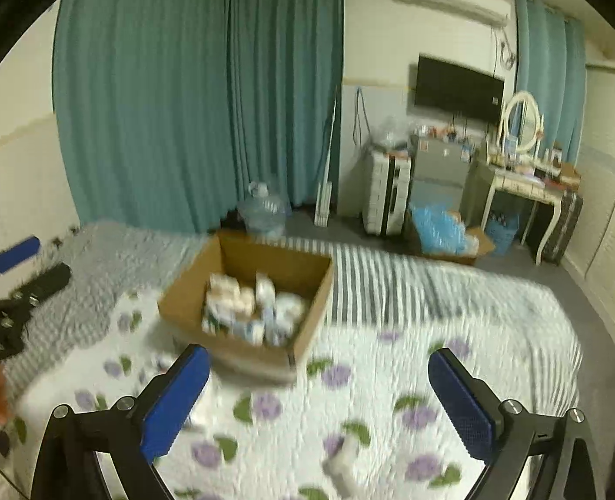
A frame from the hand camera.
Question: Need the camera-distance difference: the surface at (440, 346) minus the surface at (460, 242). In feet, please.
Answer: about -3.3 feet

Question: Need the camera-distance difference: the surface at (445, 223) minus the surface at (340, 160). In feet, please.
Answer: about -2.1 feet

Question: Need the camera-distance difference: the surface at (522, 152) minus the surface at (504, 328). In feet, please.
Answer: about 4.0 feet

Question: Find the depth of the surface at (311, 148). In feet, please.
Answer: about 6.9 feet

